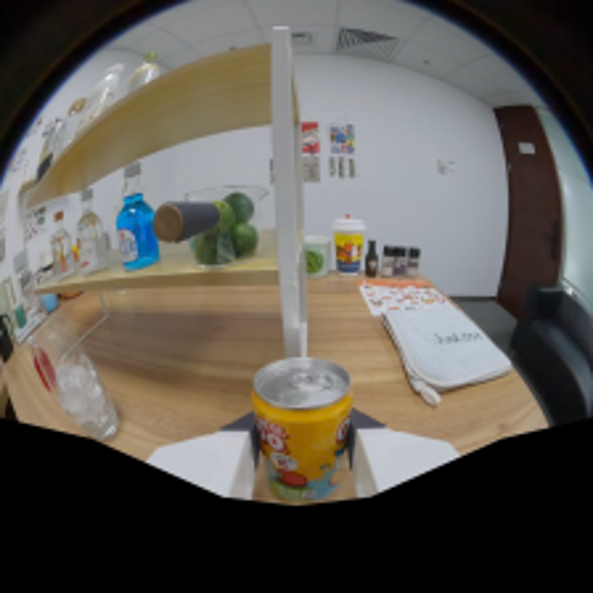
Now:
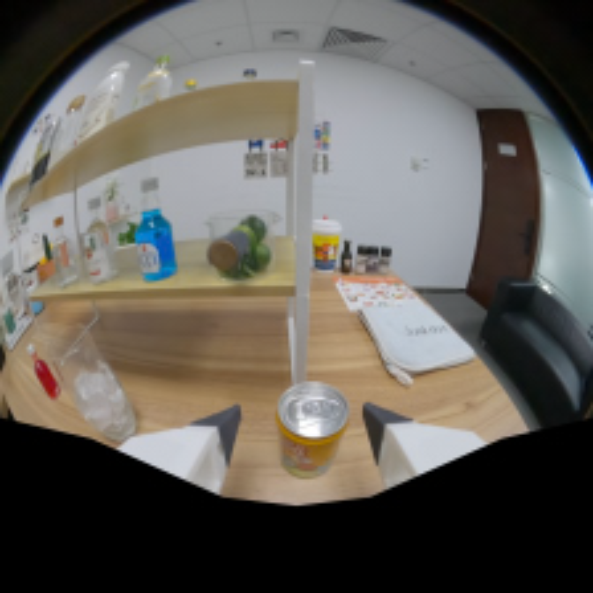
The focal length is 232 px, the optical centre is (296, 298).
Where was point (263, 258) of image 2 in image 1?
[245, 239]
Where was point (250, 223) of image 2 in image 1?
[230, 199]
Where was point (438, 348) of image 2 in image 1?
[471, 358]
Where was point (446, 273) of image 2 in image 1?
[476, 281]
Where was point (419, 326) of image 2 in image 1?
[450, 334]
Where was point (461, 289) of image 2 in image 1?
[492, 297]
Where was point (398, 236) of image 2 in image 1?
[427, 243]
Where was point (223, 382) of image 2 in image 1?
[217, 390]
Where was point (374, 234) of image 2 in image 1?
[403, 238]
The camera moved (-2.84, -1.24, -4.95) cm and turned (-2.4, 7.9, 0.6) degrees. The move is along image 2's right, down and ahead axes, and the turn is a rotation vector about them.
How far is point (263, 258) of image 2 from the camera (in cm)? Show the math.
In image 1: (245, 239)
Lens distortion: small
Without the rotation = (245, 239) rotated by (2.4, -7.9, -0.6) degrees = (209, 227)
Parallax in x = 209 − 263 = -54 px
Pixels from centre = 209 − 296 = -87 px
Depth = (focal length × move right − pixels from centre × move ahead) / parallax = (232 × (-2.84) − (-87) × (-4.95)) / (-54) = (-658.88 − 430.65) / (-54) = -1089.53 / (-54) = 20.2 cm
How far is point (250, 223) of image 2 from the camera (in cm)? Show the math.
In image 1: (230, 199)
Lens distortion: too large to triangulate
Depth by eye ≈ 18.1 cm
